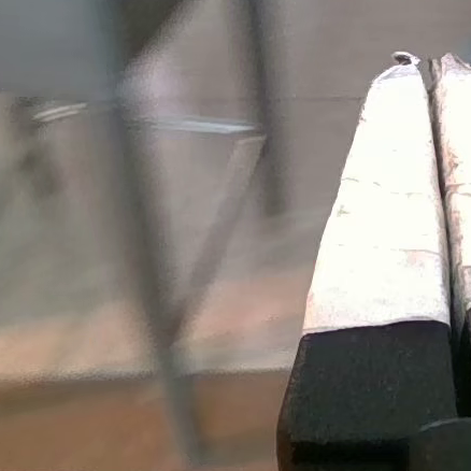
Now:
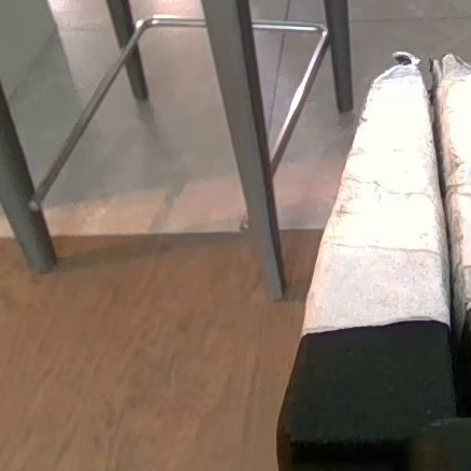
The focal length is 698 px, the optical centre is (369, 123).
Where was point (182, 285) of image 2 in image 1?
[81, 448]
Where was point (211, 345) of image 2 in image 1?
out of view
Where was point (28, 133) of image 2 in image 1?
out of view
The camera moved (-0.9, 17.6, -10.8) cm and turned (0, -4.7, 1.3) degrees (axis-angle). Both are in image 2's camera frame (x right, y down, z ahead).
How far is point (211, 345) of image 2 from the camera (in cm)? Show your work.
Match in image 1: out of view, so can't triangulate
Depth ~ 89.8 cm
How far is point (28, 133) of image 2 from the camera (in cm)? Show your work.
Match in image 1: out of view, so can't triangulate
Depth ~ 122.8 cm
